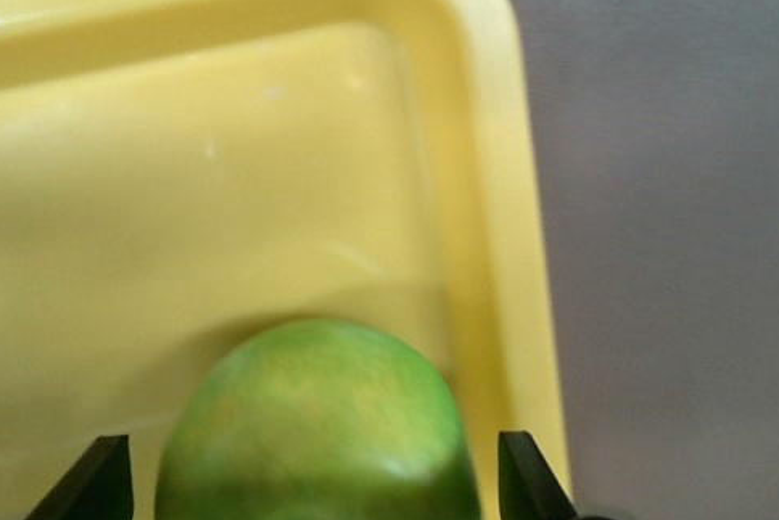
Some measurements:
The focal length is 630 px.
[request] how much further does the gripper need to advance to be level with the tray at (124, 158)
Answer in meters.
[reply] 0.020 m.
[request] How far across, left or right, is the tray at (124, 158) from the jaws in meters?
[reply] 0.054 m to the left.
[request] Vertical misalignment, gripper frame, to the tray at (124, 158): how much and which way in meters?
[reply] 0.075 m up.
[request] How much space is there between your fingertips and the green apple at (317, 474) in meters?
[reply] 0.036 m.
